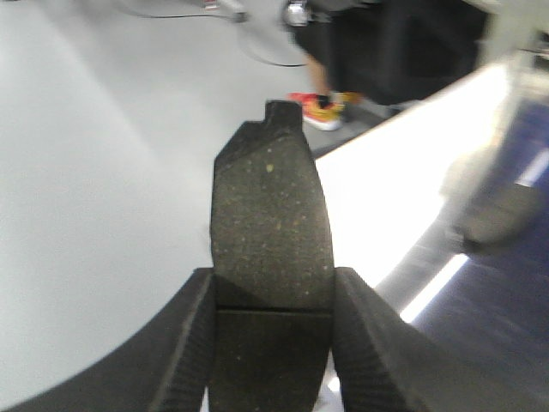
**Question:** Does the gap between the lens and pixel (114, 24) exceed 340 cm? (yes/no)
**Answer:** No.

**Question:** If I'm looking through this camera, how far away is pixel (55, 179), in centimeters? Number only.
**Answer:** 160.7

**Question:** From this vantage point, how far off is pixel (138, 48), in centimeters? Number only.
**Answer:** 230.8

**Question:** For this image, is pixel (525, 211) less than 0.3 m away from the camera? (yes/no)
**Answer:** No.

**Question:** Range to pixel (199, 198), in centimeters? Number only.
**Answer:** 148.6

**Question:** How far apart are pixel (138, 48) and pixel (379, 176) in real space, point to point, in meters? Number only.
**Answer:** 2.140

